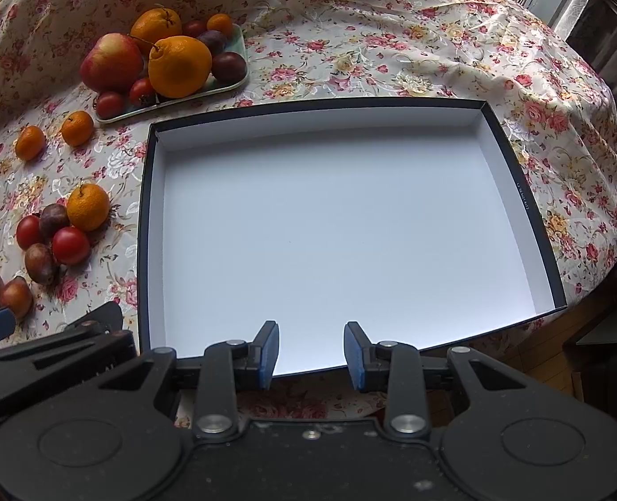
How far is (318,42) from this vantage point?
35.8cm

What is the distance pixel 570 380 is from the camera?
60.1 cm

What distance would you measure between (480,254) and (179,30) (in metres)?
0.414

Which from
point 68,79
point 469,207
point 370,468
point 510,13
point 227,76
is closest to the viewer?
point 370,468

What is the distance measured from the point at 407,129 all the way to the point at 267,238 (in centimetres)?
17.5

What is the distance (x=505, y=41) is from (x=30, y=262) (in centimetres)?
62.0

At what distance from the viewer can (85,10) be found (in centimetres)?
26.2

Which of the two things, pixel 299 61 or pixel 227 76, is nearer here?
pixel 227 76

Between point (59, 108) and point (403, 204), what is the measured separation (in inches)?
17.13

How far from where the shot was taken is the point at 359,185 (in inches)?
11.01

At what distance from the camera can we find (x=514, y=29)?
1.133 ft

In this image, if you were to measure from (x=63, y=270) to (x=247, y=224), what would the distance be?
182 mm

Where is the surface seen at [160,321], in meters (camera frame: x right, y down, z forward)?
(-0.110, 0.053, 0.227)

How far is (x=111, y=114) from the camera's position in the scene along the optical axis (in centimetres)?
29.3

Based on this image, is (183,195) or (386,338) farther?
(183,195)

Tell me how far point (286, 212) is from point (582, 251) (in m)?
0.325

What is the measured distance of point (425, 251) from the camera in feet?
0.859

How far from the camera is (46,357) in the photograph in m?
0.080

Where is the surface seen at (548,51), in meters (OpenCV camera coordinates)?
(0.356, -0.297, 0.327)

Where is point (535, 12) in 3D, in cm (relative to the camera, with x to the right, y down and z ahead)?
(78.1, -82.6, 71.2)

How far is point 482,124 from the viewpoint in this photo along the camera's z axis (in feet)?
0.945

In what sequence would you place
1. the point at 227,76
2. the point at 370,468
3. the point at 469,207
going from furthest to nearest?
the point at 227,76 > the point at 469,207 > the point at 370,468

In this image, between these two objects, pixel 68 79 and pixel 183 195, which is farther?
pixel 68 79
